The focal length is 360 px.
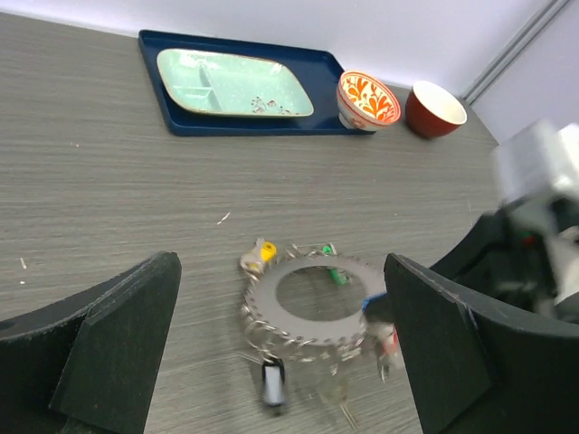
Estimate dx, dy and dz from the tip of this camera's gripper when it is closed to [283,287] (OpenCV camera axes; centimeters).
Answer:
(-0.4, 5.4, 22.7)

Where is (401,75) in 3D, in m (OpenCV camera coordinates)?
(0.246, -0.319, 0.785)

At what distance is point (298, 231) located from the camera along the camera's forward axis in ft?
1.40

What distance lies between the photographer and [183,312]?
321 millimetres

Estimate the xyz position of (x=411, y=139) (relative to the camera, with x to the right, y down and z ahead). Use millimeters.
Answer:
(222, -145, 650)

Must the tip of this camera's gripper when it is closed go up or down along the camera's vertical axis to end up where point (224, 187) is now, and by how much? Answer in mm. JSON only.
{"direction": "up", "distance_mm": 55}

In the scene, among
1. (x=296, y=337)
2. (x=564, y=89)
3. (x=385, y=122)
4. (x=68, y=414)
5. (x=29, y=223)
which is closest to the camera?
(x=68, y=414)

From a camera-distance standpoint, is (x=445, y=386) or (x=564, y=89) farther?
(x=564, y=89)

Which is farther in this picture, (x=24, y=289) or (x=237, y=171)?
(x=237, y=171)

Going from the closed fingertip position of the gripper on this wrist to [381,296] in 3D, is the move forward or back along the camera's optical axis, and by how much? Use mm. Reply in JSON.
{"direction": "forward", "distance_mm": 116}

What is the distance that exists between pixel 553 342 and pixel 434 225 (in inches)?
20.01

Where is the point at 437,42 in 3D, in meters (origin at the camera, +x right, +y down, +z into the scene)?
(0.308, -0.369, 0.737)

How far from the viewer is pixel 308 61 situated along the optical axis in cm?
65.7

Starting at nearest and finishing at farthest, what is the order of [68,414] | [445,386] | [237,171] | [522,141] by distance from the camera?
1. [68,414]
2. [445,386]
3. [522,141]
4. [237,171]

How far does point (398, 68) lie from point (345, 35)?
0.17m

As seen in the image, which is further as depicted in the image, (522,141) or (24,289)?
(24,289)

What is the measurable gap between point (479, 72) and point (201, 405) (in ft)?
3.01

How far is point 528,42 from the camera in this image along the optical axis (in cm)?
76.8

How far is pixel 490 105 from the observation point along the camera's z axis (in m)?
0.85

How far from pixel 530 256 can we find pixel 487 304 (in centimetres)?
11.6

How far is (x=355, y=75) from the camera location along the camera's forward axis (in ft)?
1.92

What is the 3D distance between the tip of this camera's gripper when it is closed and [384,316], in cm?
13.7

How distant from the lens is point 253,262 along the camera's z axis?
0.38 metres

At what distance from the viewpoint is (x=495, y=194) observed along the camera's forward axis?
0.66 metres

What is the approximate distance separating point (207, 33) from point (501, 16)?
23.71 inches

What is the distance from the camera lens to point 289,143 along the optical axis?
0.51m

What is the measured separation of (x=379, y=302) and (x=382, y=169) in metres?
0.34
